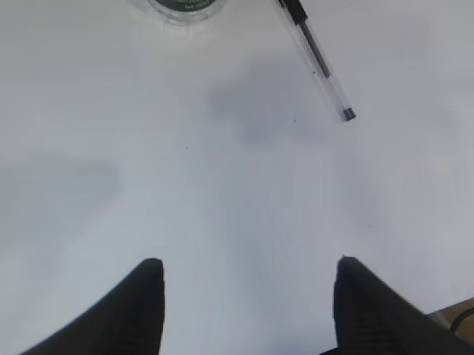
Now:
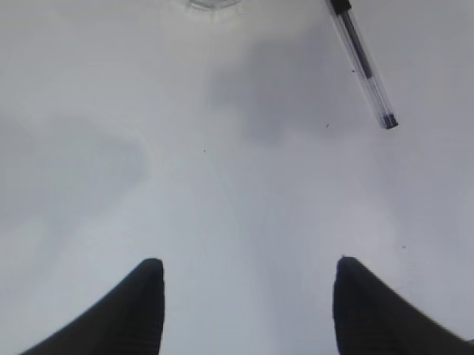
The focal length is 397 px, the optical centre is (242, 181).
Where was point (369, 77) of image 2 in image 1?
[327, 76]
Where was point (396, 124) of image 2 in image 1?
[354, 116]
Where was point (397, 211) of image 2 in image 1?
[361, 194]
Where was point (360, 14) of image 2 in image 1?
[317, 24]
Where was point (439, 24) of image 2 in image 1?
[385, 30]
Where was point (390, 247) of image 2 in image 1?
[358, 227]
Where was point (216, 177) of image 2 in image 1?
[197, 170]
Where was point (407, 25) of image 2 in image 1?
[358, 31]
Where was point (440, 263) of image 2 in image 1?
[403, 240]
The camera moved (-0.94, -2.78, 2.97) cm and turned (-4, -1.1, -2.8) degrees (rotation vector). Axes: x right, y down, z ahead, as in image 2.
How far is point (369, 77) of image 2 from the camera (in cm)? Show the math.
In image 1: (327, 76)
Lens distortion: small
Corrected for the turn = (327, 76) rotated by (4, 1.1, 2.8) degrees = (343, 50)
Shift in y = 50 - 77 = -27 px
Pixels from centre = 50 - 181 = -131 px
Depth = (focal length * move down - pixels from centre * move ahead) / shift = (397 * (-2.78) - (-131) * 2.97) / (-27) = (-1103.66 - (-389.07)) / (-27) = -714.59 / (-27) = 26.5 cm
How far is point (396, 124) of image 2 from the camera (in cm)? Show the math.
In image 1: (354, 116)
Lens distortion: small
Corrected for the turn = (354, 116) rotated by (4, 1.1, 2.8) degrees = (368, 93)
Shift in y = 93 - 124 = -31 px
Pixels from centre = 93 - 181 = -88 px
Depth = (focal length * move down - pixels from centre * move ahead) / shift = (397 * (-2.78) - (-88) * 2.97) / (-31) = (-1103.66 - (-261.36)) / (-31) = -842.3 / (-31) = 27.2 cm
